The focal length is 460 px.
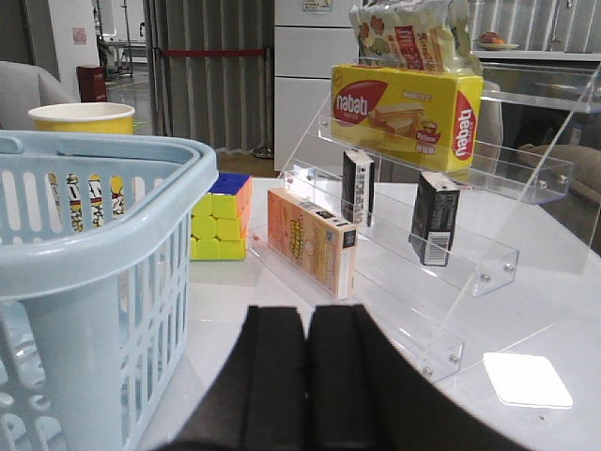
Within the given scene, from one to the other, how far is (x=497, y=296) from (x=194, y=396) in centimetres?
34.7

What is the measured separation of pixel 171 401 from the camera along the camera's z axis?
36.4cm

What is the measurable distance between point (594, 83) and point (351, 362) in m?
0.383

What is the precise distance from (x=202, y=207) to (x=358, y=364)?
0.482m

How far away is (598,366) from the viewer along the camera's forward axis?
1.358 feet

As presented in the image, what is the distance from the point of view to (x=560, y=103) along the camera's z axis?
1.326 ft

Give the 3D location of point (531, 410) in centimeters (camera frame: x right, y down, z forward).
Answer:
(18.3, 15.2, 36.4)

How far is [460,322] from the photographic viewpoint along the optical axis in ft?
1.548

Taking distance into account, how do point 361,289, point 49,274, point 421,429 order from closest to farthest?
point 421,429, point 49,274, point 361,289

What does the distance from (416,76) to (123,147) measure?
0.283 metres

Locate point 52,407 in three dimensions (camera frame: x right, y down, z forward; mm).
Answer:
(-127, 100, 242)

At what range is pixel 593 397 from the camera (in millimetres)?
377

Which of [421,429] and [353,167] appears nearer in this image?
[421,429]

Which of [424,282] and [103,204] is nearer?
[103,204]

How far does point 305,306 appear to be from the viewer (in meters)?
0.490

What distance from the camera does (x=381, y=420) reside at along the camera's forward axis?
74 millimetres

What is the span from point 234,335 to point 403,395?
0.384 metres

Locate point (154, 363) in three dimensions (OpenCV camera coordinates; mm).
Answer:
(-99, 103, 323)

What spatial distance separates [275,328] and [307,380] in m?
0.016

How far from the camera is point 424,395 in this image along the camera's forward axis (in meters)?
0.078

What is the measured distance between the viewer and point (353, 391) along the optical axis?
0.083m

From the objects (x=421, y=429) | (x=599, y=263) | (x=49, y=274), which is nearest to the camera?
(x=421, y=429)

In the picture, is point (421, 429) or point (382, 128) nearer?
point (421, 429)
